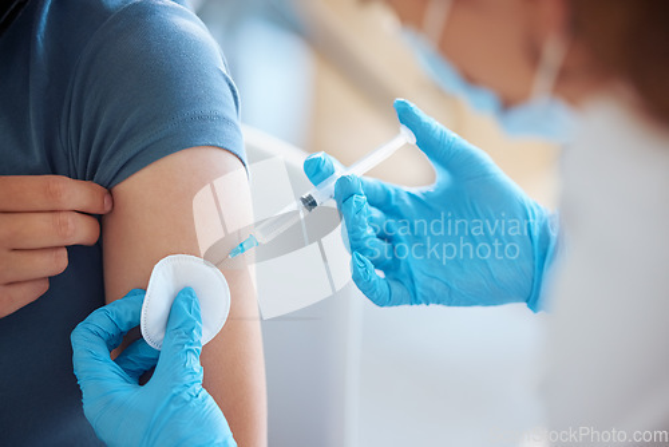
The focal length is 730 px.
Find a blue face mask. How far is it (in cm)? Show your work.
Pixel: (489, 101)
Edge pixels: (406, 39), (570, 135)
Size in the image = √((570 − 406)² + (135 − 39)²) = 190 px
Actual size ≈ 14.1 cm
Distance from the camera = focal length × actual size / size in the image = 730 × 14.1 / 190 = 54.2 cm
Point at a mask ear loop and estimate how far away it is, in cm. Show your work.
Pixel: (549, 66)
Edge pixels: (538, 98), (559, 35)
Size in the image = √((559 − 538)² + (98 − 35)²) = 66 px
Actual size ≈ 4.2 cm
Distance from the camera = focal length × actual size / size in the image = 730 × 4.2 / 66 = 46.5 cm
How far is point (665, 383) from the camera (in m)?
0.514
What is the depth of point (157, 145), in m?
0.595
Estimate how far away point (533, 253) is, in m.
0.759
